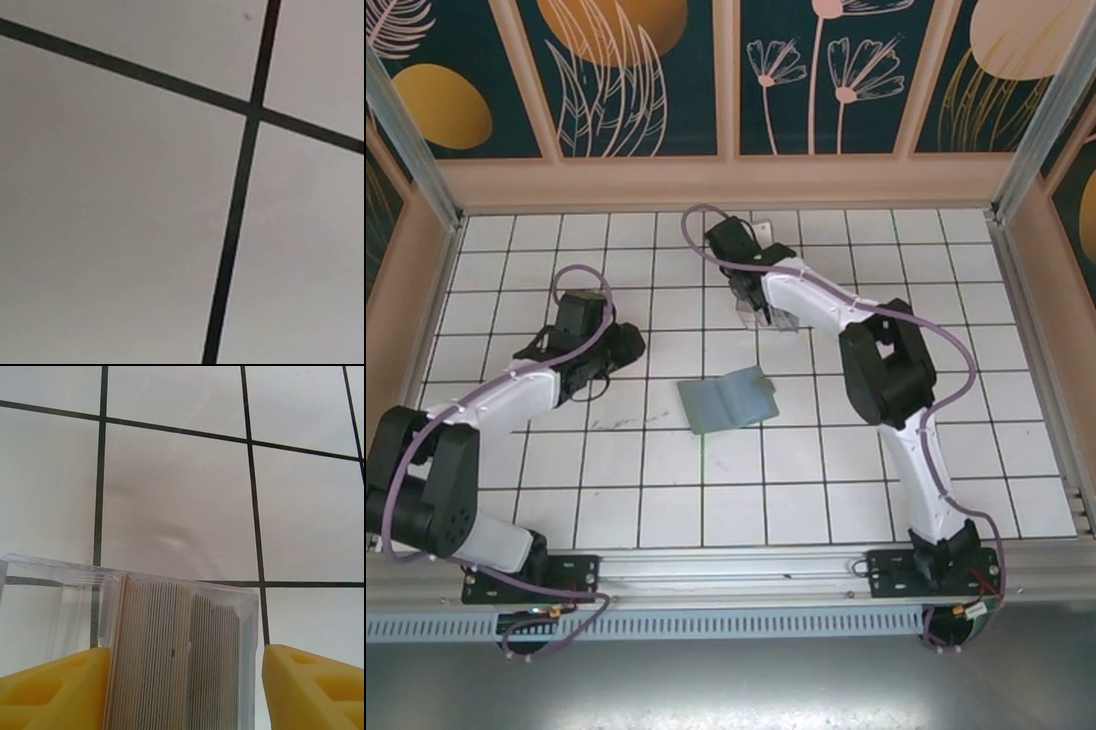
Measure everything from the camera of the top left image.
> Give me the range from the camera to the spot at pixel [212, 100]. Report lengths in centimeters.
18.2 cm
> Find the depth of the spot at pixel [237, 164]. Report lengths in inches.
7.2 in
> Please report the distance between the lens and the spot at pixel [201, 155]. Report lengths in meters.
0.179 m
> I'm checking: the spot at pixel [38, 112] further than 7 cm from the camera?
yes
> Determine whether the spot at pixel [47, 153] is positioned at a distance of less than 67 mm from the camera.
no
